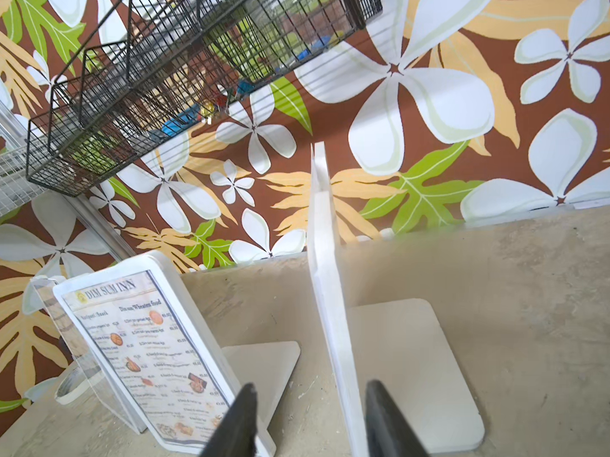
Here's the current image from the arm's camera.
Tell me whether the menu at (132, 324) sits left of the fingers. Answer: Yes
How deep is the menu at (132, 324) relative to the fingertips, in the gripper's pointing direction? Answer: 134 millimeters
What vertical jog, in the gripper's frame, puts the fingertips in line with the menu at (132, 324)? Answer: Down 96 millimeters
